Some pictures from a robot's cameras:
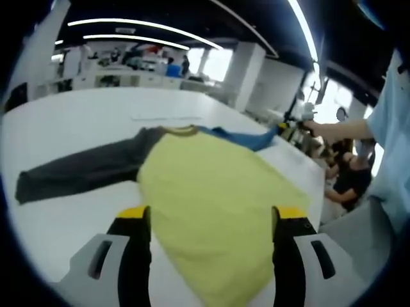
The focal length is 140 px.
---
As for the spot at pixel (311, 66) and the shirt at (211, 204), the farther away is the spot at pixel (311, 66).
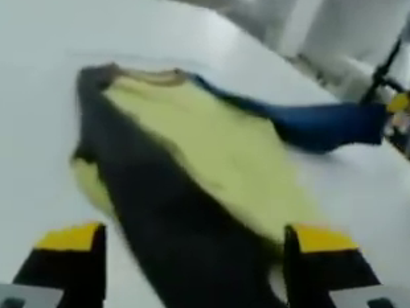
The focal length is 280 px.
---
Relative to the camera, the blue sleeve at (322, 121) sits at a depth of 44 cm.
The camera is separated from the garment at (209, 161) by 31 cm.
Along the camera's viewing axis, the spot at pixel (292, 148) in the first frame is 65 cm out.
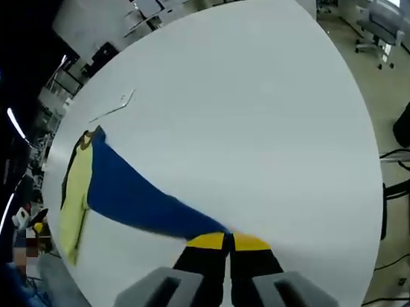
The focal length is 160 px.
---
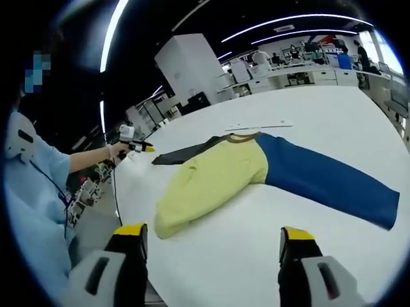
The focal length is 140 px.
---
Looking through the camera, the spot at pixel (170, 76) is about 281 cm away.
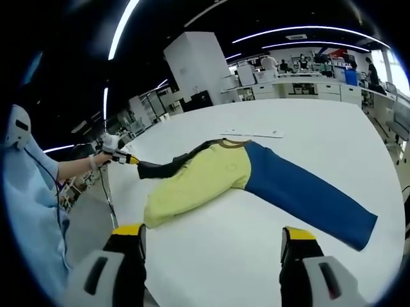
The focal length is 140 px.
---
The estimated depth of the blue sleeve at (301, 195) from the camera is 23 cm.
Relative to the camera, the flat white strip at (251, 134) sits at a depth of 52 cm.
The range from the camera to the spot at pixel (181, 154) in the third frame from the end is 20 cm.
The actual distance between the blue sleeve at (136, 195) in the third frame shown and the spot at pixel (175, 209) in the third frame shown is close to 8 cm.
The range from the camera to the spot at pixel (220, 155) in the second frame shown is 34 cm.
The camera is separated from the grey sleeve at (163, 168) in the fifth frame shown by 50 cm.
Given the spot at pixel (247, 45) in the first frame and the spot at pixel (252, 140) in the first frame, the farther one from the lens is the spot at pixel (247, 45) in the first frame.
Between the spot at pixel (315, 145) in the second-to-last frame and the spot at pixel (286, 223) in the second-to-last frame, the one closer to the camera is the spot at pixel (286, 223) in the second-to-last frame.
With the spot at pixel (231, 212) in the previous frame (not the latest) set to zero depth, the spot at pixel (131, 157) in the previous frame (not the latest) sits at 86 cm.
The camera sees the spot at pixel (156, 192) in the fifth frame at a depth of 36 cm.
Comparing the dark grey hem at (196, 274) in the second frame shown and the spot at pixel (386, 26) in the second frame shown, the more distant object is the spot at pixel (386, 26) in the second frame shown.
